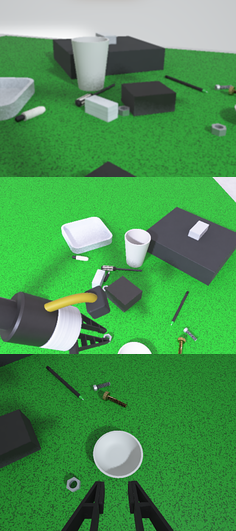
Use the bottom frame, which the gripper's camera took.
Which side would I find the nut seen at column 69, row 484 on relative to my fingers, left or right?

left

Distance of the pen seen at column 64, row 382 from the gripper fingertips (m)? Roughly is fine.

0.28 m

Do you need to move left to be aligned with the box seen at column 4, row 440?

yes

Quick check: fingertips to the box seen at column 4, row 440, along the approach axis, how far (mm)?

122 mm

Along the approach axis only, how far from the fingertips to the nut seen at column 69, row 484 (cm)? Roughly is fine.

10 cm

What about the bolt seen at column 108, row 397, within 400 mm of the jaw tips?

yes

